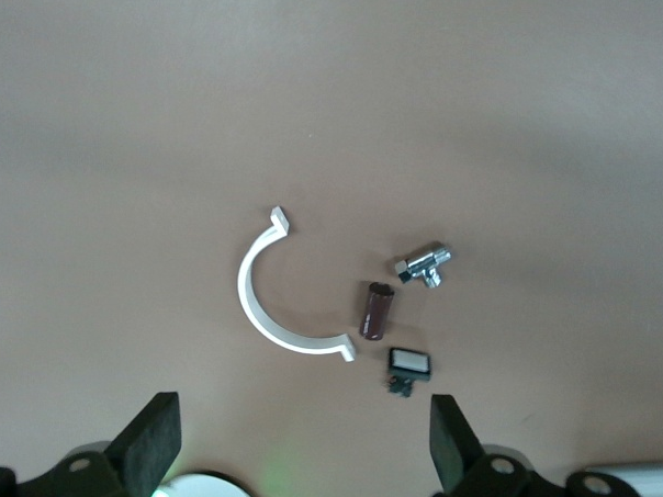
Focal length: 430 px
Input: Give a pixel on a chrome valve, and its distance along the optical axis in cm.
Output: <424, 266>, 44.6 centimeters
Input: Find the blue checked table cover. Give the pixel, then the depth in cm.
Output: No blue checked table cover in view, so I can't say.
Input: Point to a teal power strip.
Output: This photo doesn't show any teal power strip.
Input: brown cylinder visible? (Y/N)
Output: Y
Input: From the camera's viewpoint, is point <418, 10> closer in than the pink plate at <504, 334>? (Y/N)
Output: I can't tell, because I don't see any pink plate.
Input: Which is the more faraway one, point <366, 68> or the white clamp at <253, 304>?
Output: The white clamp at <253, 304>
